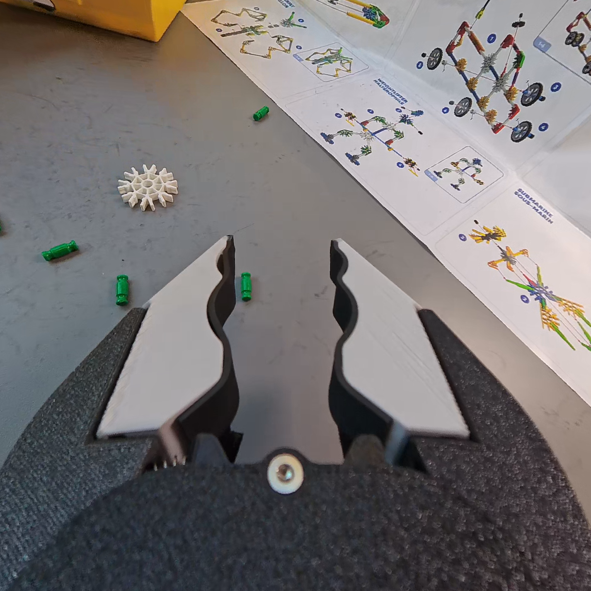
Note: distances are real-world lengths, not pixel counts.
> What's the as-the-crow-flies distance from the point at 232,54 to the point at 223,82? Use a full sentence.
The Euclidean distance from the point at 232,54 to the point at 223,82 measures 0.049 m.
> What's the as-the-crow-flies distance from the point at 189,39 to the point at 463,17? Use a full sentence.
The Euclidean distance from the point at 189,39 to the point at 463,17 measures 0.263 m.
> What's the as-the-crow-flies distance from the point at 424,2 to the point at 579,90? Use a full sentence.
The Euclidean distance from the point at 424,2 to the point at 579,90 measures 0.160 m.
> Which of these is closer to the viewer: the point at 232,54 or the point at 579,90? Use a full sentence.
Of the point at 579,90 and the point at 232,54, the one nearer the lens is the point at 579,90.
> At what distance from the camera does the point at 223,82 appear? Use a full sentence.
From where the picture was taken, the point at 223,82 is about 0.278 m away.
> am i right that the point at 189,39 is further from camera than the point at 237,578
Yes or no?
Yes
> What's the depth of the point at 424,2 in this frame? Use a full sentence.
The camera sees the point at 424,2 at a depth of 0.283 m.
